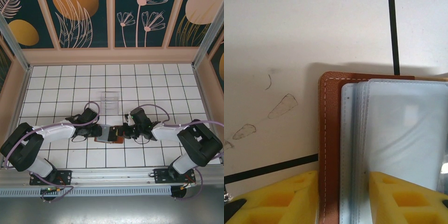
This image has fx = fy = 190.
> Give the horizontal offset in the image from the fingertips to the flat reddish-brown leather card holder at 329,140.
left by 0.7 centimeters
